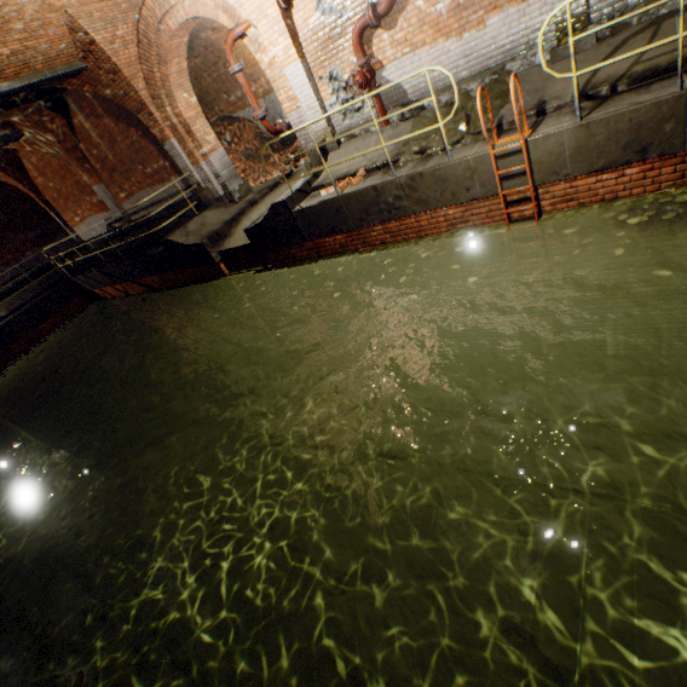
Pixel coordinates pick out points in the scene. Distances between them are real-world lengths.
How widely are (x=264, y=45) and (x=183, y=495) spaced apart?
11244mm

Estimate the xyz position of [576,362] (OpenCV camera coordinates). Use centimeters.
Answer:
(449, 36, 733)

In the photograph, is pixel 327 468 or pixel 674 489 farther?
pixel 327 468

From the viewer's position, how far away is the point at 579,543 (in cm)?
596

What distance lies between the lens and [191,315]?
527 inches

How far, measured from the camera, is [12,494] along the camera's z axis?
1514 cm

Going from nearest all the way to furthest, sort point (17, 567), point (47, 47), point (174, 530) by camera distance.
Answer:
1. point (47, 47)
2. point (174, 530)
3. point (17, 567)

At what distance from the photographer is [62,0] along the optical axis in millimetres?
7094

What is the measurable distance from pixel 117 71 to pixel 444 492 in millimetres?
12345

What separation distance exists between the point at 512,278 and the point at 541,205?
1.45m

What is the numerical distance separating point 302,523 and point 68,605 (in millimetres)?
6323

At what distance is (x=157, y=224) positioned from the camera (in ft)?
45.2

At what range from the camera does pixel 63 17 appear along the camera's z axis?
763 centimetres

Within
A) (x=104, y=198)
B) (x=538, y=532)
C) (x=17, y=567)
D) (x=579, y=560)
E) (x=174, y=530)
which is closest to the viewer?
(x=579, y=560)

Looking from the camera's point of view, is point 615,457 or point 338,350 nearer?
point 615,457

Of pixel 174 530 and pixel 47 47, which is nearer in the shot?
pixel 47 47

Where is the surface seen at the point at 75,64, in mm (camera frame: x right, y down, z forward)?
(-6248, -6525, 9149)

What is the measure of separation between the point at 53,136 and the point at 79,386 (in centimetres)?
908

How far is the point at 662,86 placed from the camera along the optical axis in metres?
4.62

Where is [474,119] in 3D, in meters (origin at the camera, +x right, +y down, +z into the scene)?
(2.18, -3.73, 6.31)

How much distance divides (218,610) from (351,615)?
302 centimetres

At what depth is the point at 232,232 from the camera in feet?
35.0

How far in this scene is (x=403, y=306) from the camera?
28.3ft
